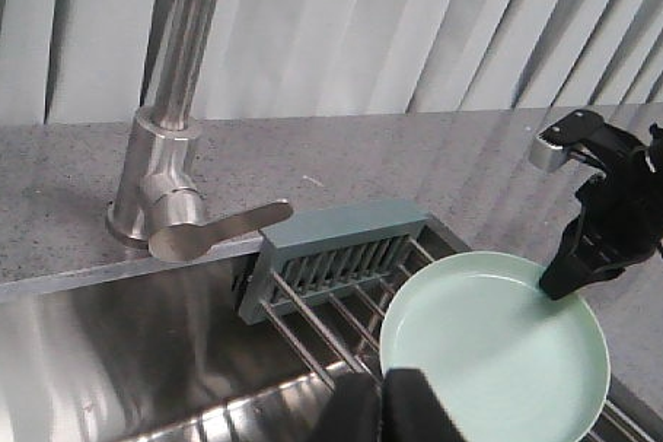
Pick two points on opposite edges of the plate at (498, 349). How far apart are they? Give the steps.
Actual span ≈ 17.7 cm
Edge pixels: (415, 272), (588, 431)
Span in pixels = √((588 − 415)² + (431 − 272)²) = 235 px
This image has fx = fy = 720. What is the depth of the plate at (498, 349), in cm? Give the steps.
Distance from the camera = focal length × actual span ÷ span in pixels = 720 × 17.7 ÷ 235 = 54.2 cm
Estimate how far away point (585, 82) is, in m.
1.162
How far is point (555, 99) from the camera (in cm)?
113.6
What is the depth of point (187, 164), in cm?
49.0
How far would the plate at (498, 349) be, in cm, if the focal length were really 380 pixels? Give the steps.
Distance from the camera = focal length × actual span ÷ span in pixels = 380 × 17.7 ÷ 235 = 28.6 cm
